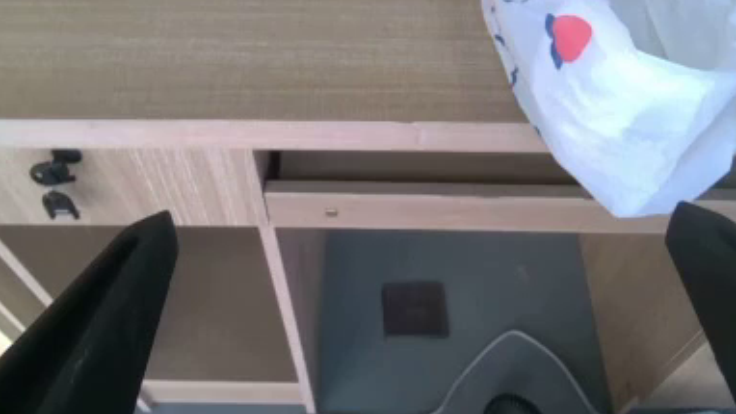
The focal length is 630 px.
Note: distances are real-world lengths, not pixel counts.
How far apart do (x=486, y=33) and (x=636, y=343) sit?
63.2 cm

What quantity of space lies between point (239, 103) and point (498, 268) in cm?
83.2

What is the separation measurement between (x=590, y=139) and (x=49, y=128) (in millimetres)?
361

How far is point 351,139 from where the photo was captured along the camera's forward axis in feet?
1.508

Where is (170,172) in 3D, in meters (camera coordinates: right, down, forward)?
(-0.158, -0.026, 0.510)

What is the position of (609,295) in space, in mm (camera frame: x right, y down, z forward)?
(408, 152, 1064)

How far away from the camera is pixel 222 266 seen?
1062 millimetres

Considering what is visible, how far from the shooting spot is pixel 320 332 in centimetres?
111.1

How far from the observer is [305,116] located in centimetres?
45.2

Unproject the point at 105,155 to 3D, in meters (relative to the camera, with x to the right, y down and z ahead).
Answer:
(-0.203, -0.039, 0.493)

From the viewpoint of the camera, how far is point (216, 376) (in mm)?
955

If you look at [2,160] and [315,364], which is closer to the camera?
[2,160]

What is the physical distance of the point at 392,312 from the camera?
1135 millimetres

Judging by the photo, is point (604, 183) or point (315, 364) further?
point (315, 364)

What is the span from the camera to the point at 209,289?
1.036m

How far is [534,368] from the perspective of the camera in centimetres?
107.2

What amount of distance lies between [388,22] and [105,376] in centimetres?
45.7

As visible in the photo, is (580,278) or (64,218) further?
(580,278)

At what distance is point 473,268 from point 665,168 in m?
0.826

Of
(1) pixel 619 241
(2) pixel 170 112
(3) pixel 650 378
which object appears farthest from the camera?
(1) pixel 619 241

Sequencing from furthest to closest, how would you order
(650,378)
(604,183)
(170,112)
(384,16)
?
(650,378) > (384,16) > (170,112) > (604,183)

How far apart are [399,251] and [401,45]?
74.5 centimetres

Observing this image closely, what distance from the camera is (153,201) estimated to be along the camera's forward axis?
541 millimetres
